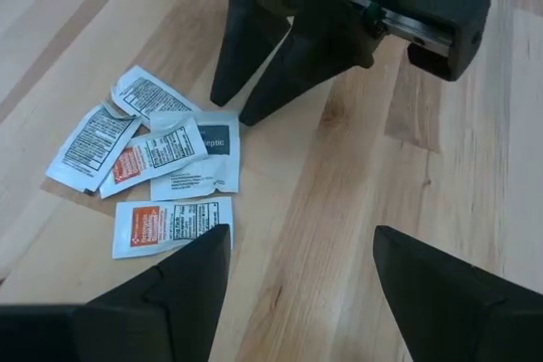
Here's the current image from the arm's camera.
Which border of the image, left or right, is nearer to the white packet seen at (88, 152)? left
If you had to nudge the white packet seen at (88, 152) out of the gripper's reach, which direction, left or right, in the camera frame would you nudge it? left
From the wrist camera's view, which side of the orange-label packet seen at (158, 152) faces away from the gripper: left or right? left
